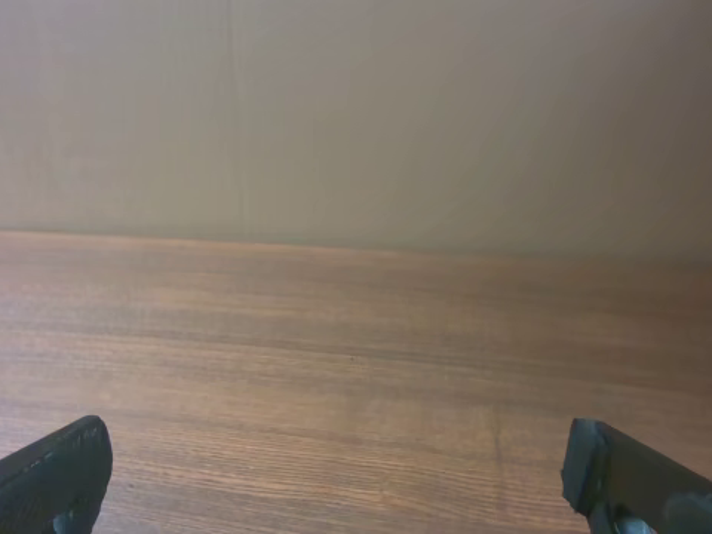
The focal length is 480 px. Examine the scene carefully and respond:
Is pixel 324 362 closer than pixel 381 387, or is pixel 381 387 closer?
pixel 381 387

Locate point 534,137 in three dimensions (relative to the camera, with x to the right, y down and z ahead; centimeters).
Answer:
(21.3, -15.5, 57.7)

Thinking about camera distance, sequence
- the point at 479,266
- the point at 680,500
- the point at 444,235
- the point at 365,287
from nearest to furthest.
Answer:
the point at 680,500 < the point at 365,287 < the point at 479,266 < the point at 444,235

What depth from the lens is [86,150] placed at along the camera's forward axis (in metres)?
0.63

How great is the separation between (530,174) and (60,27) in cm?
59.9

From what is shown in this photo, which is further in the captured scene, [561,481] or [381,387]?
[381,387]

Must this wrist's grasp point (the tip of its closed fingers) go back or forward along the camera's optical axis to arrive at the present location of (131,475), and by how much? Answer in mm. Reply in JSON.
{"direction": "forward", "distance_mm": 214}

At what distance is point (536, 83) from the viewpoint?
552 millimetres

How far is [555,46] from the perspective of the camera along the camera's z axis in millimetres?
534

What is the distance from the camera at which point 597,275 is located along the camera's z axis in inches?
22.80

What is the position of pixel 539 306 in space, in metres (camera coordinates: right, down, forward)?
(0.193, 0.042, 0.512)

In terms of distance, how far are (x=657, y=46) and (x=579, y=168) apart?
0.15 m

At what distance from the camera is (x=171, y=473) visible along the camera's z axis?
311 mm

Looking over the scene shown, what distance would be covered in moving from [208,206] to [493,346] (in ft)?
1.36

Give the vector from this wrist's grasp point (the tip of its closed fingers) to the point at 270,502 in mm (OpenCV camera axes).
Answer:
(-50, 110, 199)

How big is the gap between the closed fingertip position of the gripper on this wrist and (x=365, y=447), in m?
0.26

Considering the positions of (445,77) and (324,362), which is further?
(445,77)

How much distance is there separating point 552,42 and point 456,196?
201 millimetres

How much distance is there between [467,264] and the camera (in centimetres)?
60.0

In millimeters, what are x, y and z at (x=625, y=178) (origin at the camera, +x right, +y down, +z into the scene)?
(327, -107, 589)

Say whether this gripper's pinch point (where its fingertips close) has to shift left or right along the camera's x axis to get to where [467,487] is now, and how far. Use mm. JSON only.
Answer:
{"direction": "right", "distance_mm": 73}

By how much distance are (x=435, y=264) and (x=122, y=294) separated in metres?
0.36

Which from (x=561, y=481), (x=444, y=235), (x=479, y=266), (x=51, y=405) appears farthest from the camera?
(x=444, y=235)

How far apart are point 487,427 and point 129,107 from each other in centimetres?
55.9

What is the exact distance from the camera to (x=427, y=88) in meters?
0.56

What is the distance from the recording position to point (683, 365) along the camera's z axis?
42.3 centimetres

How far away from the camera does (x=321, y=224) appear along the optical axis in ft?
2.13
